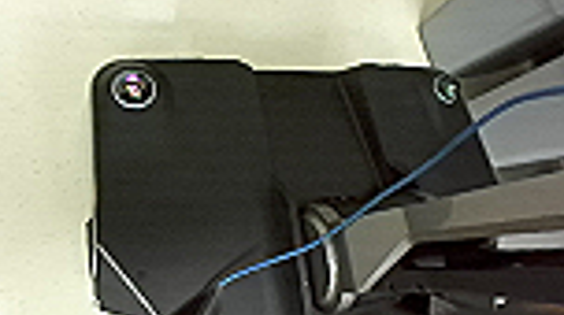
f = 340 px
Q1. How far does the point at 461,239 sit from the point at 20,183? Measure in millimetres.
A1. about 718 millimetres

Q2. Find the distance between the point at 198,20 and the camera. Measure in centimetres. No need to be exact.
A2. about 82 centimetres

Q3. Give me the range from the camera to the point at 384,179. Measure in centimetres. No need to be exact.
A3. about 54 centimetres

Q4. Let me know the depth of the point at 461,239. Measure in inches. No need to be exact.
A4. about 11 inches

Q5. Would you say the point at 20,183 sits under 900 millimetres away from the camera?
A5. yes

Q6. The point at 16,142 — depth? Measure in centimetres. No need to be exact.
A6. about 63 centimetres

